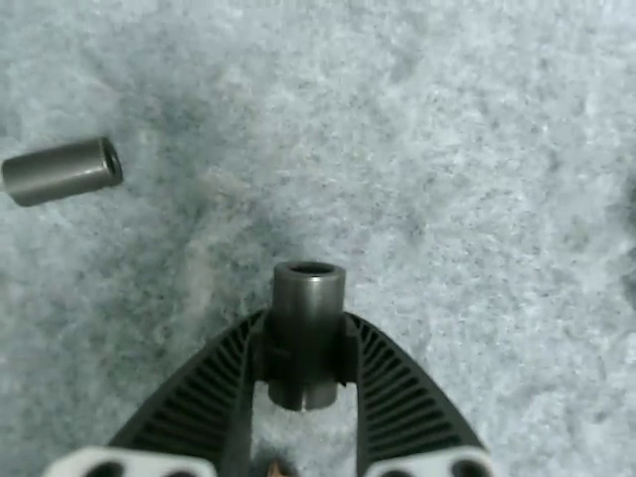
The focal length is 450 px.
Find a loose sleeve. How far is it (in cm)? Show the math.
Position in the image: (60, 169)
Endpoints: (53, 147), (65, 196)
Span in pixels = √((65 - 53)² + (196 - 147)²) = 50 px
Actual span ≈ 1.7 cm
Depth = focal length · actual span / span in pixels = 450 · 1.7 / 50 = 15.3 cm
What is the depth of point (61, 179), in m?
0.152
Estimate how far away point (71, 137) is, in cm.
16.9
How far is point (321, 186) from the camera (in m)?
0.168
